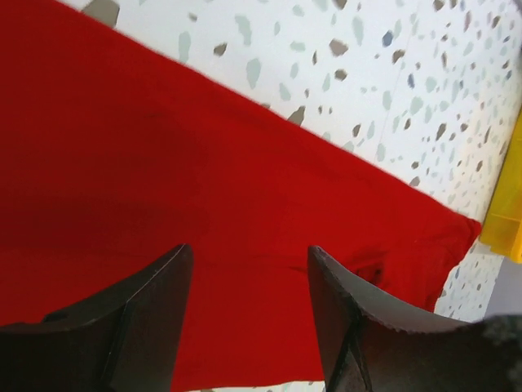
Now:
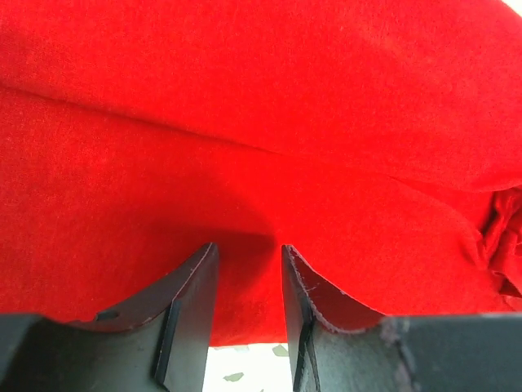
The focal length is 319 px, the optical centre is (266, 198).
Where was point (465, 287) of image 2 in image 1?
hidden
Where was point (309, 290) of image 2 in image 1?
on the gripper
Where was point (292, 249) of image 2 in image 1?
on the gripper
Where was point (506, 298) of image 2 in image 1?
hidden
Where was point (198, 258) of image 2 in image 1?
on the gripper
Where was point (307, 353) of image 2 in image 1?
on the gripper
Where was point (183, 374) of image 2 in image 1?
on the gripper
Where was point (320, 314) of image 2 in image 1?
on the gripper
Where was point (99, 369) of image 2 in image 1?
on the gripper
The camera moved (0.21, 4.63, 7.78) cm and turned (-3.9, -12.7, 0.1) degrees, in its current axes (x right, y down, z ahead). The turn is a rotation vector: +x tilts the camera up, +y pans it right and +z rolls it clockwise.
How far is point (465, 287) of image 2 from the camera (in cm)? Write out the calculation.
Same point in image 1: hidden, so can't triangulate
Estimated depth ~ 23.5 cm
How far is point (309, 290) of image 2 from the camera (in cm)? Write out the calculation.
Same point in image 1: it moves with the camera, so can't triangulate
Estimated depth ~ 9.0 cm
